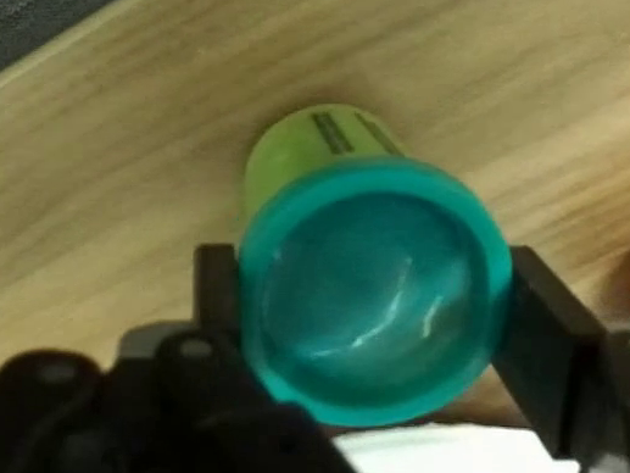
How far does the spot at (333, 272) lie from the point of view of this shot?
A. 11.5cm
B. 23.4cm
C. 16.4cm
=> C
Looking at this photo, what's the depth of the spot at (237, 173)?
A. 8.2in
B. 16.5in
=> A
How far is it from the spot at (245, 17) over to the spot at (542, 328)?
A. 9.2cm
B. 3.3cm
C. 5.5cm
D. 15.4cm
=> A
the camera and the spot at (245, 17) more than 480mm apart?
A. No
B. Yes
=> A
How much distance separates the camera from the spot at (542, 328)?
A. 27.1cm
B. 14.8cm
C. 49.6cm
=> B
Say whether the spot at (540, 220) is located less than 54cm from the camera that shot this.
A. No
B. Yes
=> B
